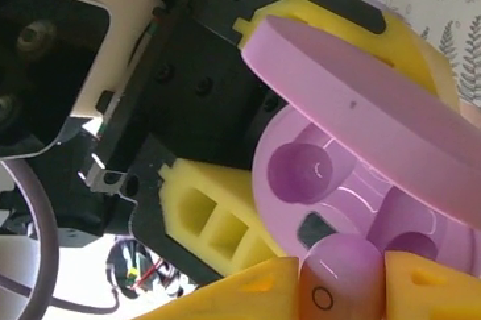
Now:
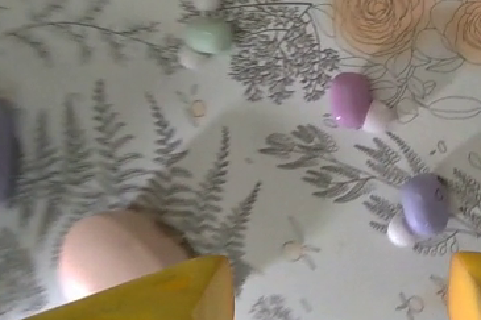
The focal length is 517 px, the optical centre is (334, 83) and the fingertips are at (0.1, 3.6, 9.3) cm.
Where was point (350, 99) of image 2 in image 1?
out of view
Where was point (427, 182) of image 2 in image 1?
out of view
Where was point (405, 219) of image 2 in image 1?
out of view
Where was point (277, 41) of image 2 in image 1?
out of view
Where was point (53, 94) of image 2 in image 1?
[438, 18]
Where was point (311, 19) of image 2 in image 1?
out of view
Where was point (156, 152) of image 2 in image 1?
out of view
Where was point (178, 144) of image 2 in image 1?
out of view
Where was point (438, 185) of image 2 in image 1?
out of view
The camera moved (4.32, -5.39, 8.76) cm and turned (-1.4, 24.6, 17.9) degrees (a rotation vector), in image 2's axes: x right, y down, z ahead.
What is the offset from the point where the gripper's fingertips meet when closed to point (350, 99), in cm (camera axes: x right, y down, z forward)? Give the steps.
Match in image 1: out of view, so can't triangulate
Depth ~ 19.1 cm
Right of the camera = (x - centre x) * depth / focal length = (350 - 334) * 19.1 / 517 = 0.6 cm
Down from the camera = (y - centre y) * depth / focal length = (99 - 83) * 19.1 / 517 = 0.6 cm
From the fingertips = (right, down, depth) - fingertips = (0.6, 0.6, 19.1) - (0.1, 3.6, 9.3) = (0.5, -3.0, 9.8) cm
If I closed now, would that point be between the fingertips? no
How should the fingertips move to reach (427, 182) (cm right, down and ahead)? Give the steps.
Match in image 1: out of view, so can't triangulate
Depth ~ 18.2 cm
Right of the camera = (x - centre x) * depth / focal length = (427 - 334) * 18.2 / 517 = 3.3 cm
Down from the camera = (y - centre y) * depth / focal length = (182 - 83) * 18.2 / 517 = 3.5 cm
From the fingertips = (right, down, depth) - fingertips = (3.3, 3.5, 18.2) - (0.1, 3.6, 9.3) = (3.2, -0.1, 8.9) cm
If I closed now, would that point be between the fingertips? no
